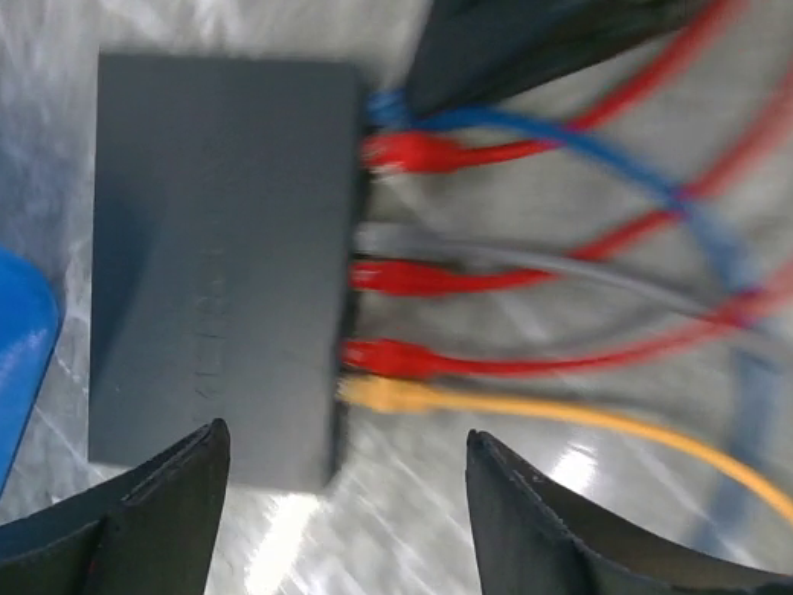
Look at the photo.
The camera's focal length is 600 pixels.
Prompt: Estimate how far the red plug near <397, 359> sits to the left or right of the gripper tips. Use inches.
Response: right: 0.6 in

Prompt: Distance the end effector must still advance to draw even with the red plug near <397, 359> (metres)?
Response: 0.064 m

